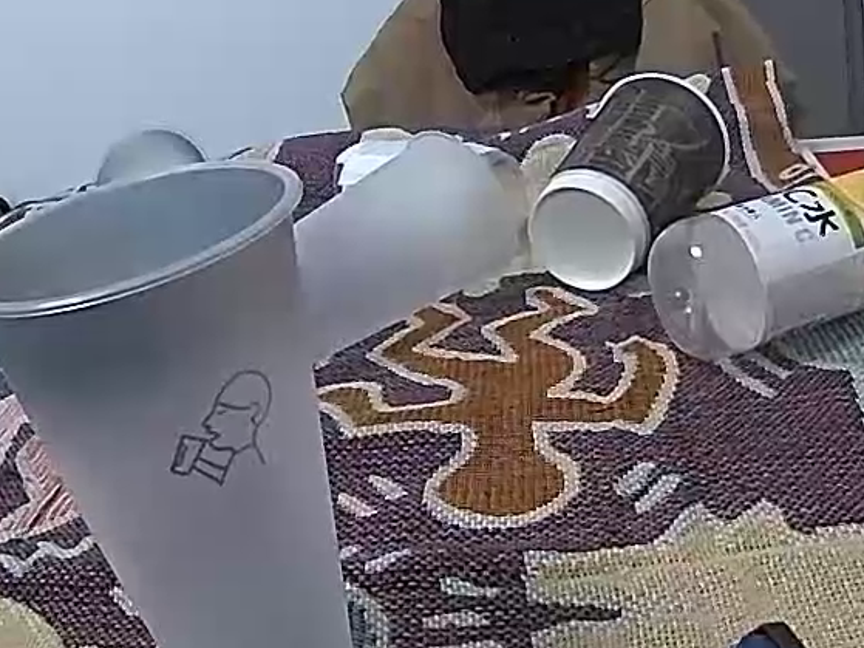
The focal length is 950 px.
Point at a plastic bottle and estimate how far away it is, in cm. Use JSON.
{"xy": [813, 254], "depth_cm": 36.5}
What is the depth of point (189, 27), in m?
1.874
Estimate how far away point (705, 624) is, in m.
0.263
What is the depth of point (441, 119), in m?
1.192
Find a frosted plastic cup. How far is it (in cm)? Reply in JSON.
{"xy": [135, 310], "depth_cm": 18.6}
